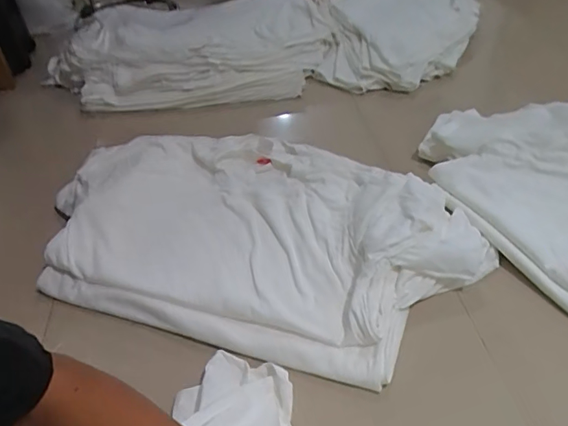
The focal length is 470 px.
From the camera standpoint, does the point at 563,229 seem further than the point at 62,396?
Yes

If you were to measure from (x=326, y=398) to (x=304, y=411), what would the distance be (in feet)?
0.105

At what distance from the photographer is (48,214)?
1.363 meters

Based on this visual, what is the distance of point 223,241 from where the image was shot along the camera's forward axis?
0.739 meters

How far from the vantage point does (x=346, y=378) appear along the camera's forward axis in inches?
22.72

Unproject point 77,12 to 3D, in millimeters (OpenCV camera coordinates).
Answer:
(-794, -769, 1816)

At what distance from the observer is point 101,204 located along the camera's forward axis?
2.617 ft

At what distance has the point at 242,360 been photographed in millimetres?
592

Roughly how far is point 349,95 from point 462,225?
598 millimetres

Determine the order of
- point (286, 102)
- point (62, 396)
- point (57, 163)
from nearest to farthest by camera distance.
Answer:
1. point (62, 396)
2. point (286, 102)
3. point (57, 163)

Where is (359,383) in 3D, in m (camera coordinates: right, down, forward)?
(0.093, 0.209, 0.572)

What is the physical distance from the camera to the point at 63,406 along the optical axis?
0.876 ft

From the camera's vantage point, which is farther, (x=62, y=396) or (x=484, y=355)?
(x=484, y=355)

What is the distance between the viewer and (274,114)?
1.177 m

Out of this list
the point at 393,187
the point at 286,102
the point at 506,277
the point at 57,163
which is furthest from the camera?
the point at 57,163

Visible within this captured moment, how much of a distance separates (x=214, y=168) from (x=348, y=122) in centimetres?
47.1

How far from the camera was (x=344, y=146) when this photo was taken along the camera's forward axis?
4.027ft

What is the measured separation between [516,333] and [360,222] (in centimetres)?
25.9

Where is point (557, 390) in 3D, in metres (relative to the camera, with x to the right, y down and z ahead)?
(0.332, 0.216, 0.569)

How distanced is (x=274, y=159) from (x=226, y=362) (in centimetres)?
40.7

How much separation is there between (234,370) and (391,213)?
0.322 metres

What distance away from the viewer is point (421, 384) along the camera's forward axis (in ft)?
1.885
